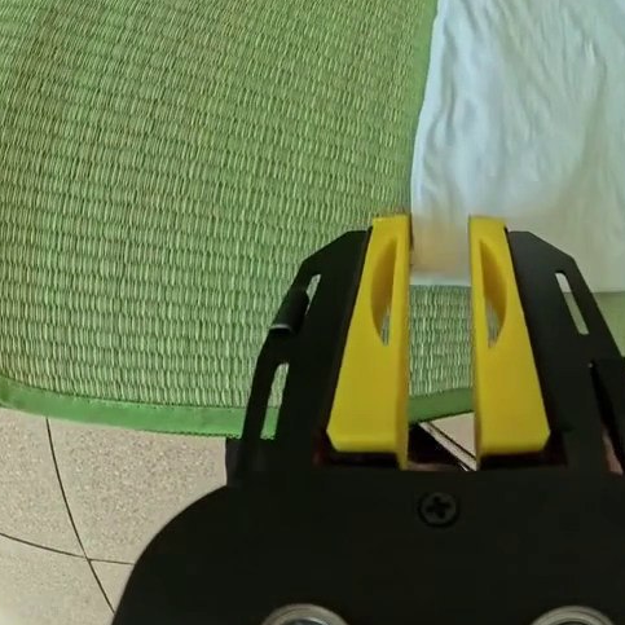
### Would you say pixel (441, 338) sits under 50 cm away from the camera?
yes

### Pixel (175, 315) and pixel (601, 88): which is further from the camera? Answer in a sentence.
Between pixel (601, 88) and pixel (175, 315), the one that lies farther from the camera is pixel (601, 88).

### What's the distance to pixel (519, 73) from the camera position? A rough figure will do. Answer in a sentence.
The distance between the camera and pixel (519, 73) comes out to 20 cm.

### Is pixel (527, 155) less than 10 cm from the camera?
no

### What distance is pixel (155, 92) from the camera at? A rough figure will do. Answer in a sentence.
Pixel (155, 92) appears at a camera distance of 16 cm.

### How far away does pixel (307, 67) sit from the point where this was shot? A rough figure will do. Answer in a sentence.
The range from the camera to pixel (307, 67) is 18 cm.

